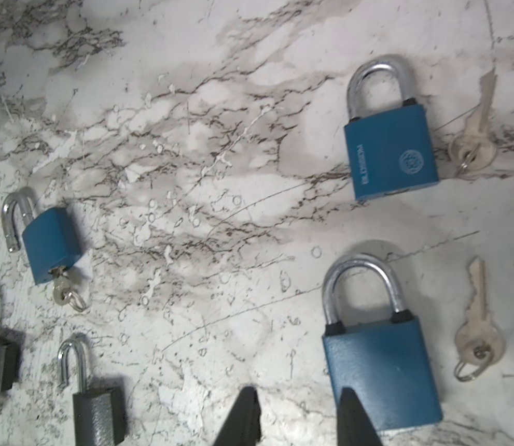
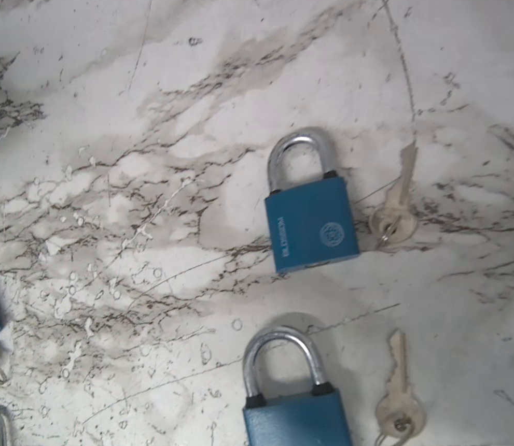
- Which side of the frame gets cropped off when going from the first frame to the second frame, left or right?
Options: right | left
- left
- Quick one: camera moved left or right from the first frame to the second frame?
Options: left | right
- right
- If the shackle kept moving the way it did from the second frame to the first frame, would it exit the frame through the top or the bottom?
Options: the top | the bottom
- the top
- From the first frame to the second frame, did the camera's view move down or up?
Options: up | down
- up
